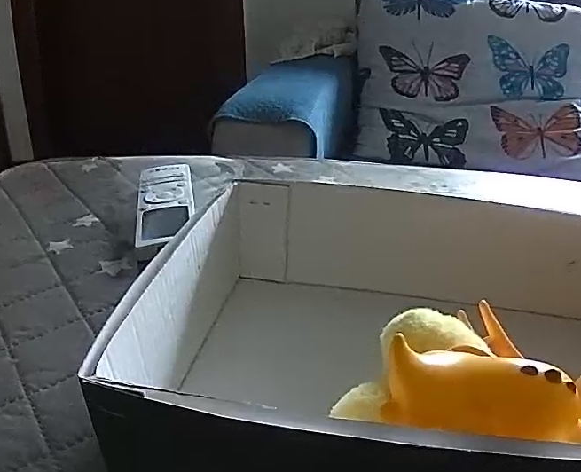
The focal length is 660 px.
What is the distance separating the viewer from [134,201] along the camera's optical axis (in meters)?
0.573

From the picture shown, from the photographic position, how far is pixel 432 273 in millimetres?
385

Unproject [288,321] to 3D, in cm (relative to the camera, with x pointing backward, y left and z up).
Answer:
(-37.5, 0.1, -4.9)

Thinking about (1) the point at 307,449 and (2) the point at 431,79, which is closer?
(1) the point at 307,449

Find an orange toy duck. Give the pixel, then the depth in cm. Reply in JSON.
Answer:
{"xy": [477, 397], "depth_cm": 21.0}

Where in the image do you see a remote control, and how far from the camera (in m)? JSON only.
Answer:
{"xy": [164, 201], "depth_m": 0.524}

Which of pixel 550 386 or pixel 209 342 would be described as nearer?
pixel 550 386

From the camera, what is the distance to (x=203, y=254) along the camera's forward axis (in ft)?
1.144

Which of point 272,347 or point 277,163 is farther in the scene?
point 277,163

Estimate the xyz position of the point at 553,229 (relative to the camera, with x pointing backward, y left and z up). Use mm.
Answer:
(-357, -149, 8)

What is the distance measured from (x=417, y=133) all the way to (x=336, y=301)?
49.66 inches

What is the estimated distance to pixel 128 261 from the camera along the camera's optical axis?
470 millimetres

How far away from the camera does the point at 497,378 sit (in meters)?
0.211

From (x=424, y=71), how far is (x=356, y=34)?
312mm

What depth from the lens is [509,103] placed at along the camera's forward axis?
5.112ft

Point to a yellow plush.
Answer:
(420, 330)

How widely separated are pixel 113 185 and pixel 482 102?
118.5 cm

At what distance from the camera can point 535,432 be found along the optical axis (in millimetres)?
203

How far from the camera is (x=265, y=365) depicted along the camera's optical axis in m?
0.341

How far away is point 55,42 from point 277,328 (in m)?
2.332
